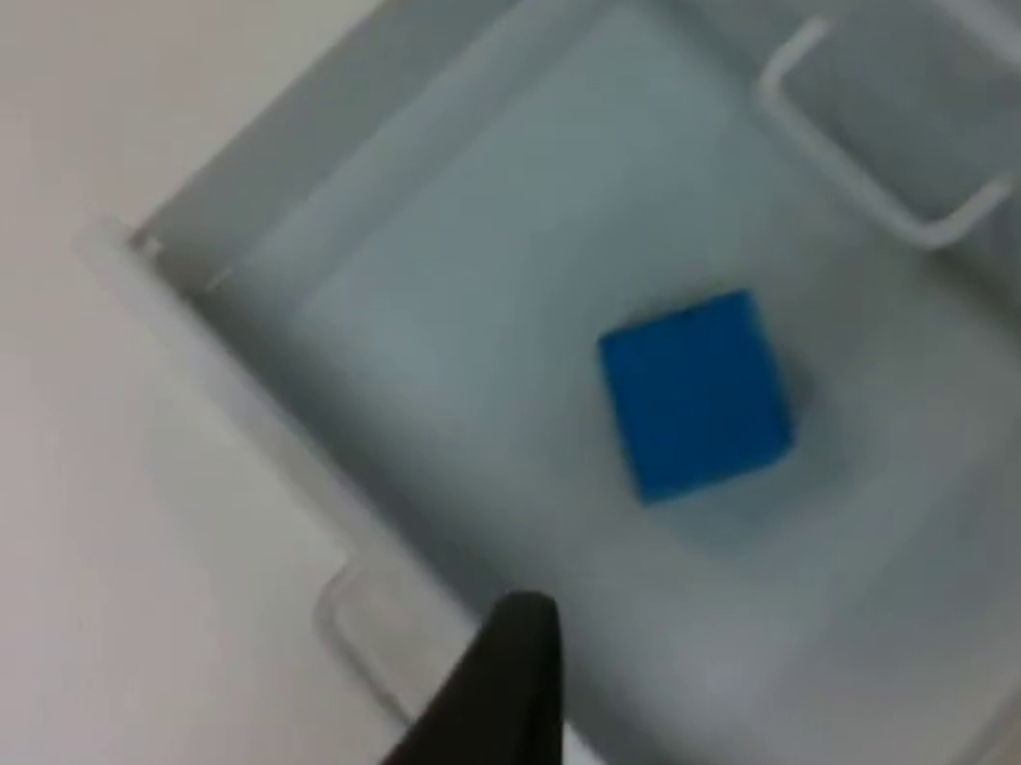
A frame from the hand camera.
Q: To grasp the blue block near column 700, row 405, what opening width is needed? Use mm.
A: 52 millimetres.
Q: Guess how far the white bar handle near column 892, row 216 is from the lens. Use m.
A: 0.314 metres.
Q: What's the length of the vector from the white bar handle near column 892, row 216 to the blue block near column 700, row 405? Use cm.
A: 8.7 centimetres.
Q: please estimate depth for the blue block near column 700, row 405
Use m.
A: 0.364 metres.
